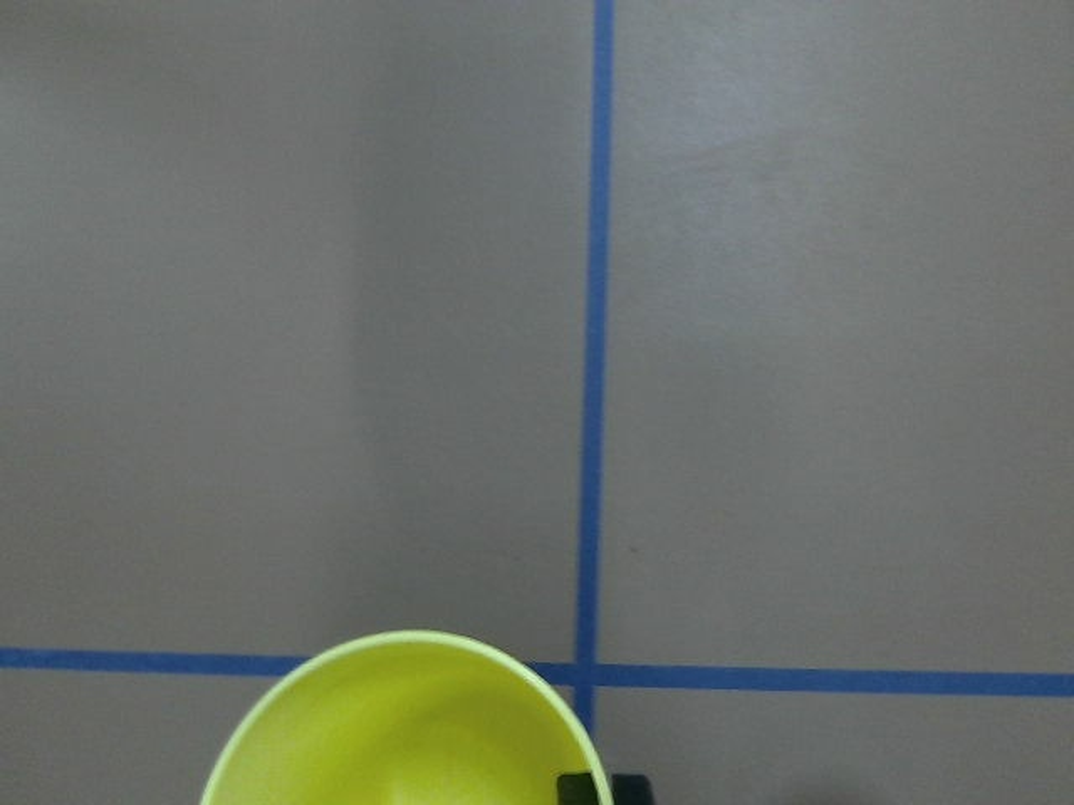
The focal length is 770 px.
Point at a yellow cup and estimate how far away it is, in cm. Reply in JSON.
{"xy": [396, 716], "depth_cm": 20.5}
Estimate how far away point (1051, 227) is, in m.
0.37
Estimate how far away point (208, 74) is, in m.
0.42
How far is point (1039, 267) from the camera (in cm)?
36.3
